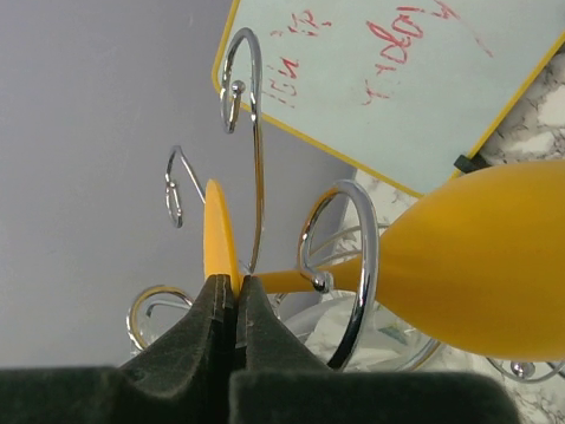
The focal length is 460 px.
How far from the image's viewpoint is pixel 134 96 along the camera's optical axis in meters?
0.56

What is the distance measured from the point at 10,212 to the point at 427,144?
18.99 inches

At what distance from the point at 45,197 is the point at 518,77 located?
20.61 inches

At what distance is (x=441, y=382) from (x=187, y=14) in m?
0.59

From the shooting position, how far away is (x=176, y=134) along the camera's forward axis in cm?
59.4

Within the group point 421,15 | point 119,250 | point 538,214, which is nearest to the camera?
point 538,214

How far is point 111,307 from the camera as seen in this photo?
63.4 centimetres

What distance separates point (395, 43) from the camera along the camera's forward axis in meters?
0.43

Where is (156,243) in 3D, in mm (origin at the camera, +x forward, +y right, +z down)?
(631, -174, 44)

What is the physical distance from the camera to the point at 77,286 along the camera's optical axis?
0.60m

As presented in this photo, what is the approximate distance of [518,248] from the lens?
149 millimetres

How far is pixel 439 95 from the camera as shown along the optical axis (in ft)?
1.47

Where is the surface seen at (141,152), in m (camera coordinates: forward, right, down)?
(0.582, -0.180, -0.075)

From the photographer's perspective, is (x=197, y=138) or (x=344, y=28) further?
(x=197, y=138)

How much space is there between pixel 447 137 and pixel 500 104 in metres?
0.06

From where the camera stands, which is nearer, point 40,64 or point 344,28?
point 344,28

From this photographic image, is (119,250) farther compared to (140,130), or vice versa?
(119,250)

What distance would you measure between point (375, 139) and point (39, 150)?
15.13 inches

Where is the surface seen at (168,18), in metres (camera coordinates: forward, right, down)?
(0.545, -0.135, -0.229)

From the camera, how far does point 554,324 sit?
149 millimetres

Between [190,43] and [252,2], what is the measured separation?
5.57 inches

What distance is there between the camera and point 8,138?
20.18 inches

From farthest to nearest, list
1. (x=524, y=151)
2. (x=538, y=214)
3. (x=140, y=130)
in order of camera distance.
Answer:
(x=140, y=130) > (x=524, y=151) > (x=538, y=214)
